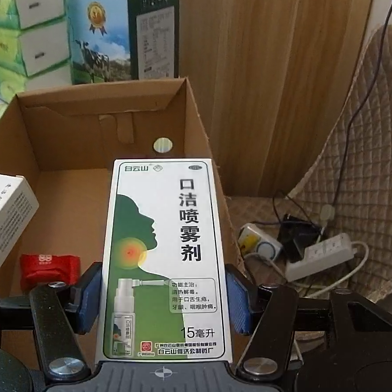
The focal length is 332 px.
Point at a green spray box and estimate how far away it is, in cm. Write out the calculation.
Location: (164, 261)
Endpoints: (103, 261), (222, 259)
Apparent span = sqrt((222 - 103)^2 + (261 - 259)^2) = 119 px
True span: about 4.9 cm
Distance from the camera = focal length * true span / apparent span = 332 * 4.9 / 119 = 13.7 cm
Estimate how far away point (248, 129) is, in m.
0.823
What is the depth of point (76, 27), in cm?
52.2
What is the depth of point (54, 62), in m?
0.516
